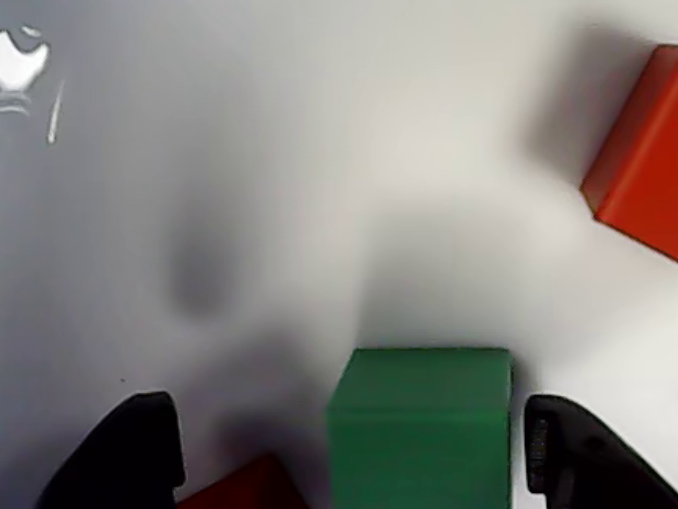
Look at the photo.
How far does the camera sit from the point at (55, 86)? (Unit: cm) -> 11.1 centimetres
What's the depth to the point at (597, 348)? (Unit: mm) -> 107 millimetres
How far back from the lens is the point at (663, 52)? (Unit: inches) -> 3.7 inches
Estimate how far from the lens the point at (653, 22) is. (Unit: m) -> 0.099 metres
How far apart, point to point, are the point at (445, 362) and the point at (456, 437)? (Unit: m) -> 0.014 metres
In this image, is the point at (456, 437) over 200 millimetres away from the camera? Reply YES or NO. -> NO
